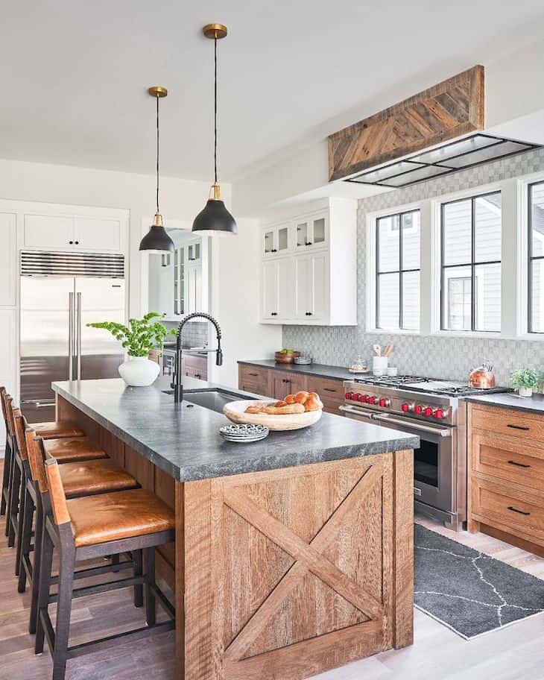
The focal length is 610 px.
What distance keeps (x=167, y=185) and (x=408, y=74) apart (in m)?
3.54

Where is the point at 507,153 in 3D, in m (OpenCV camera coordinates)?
(1.58, -1.26, 4.09)

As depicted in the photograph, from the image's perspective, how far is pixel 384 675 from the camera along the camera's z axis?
2344mm

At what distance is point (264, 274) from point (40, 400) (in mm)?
2793

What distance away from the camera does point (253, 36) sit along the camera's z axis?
3.35 metres

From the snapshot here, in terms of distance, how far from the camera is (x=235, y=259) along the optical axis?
7105 millimetres

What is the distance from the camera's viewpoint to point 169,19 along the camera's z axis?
125 inches

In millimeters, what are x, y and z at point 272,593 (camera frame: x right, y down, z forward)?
(1, 938, 2248)

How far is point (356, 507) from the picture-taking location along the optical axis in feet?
7.92

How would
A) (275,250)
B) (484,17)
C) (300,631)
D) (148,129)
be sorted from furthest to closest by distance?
(275,250), (148,129), (484,17), (300,631)

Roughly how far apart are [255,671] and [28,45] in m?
3.44

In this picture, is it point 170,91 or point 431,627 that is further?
point 170,91

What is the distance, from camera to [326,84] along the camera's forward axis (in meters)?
4.02

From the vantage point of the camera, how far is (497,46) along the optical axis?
3408 mm

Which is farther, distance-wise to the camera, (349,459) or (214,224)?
(214,224)

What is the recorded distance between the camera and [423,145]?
4000mm

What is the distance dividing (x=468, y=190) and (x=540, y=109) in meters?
1.36

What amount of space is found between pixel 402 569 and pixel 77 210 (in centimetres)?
509

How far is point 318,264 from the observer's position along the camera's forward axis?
5992mm

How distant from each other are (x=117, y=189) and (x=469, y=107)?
4001 mm

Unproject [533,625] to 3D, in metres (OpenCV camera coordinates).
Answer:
(1.18, 1.29, 2.74)

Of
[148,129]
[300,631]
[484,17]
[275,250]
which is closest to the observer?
[300,631]
